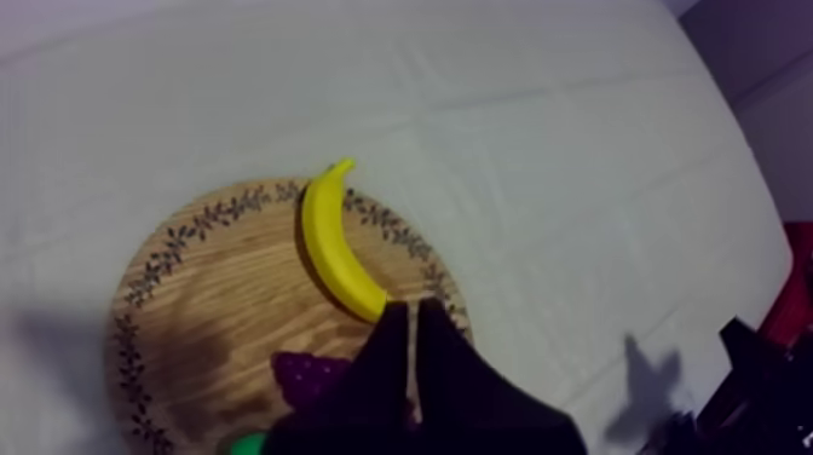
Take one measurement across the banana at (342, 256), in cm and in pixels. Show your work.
Physical size ≈ 12.7 cm
Edges: (322, 174), (357, 315)
Size in pixels = √((357 − 322)² + (315 − 174)²) = 145 px
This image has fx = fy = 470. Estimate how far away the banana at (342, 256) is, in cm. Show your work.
Depth = focal length × physical size ÷ size in pixels = 470 × 12.7 ÷ 145 = 41.2 cm
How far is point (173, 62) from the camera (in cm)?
42.8
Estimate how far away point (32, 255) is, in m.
0.32
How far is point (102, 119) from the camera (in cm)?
38.2
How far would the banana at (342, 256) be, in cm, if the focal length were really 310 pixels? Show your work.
Depth = focal length × physical size ÷ size in pixels = 310 × 12.7 ÷ 145 = 27.2 cm
